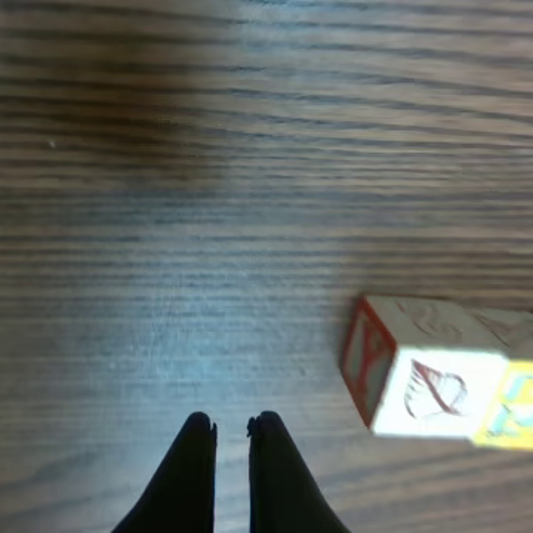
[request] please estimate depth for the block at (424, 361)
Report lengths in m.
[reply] 0.122
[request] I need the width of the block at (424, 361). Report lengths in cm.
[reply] 4.5
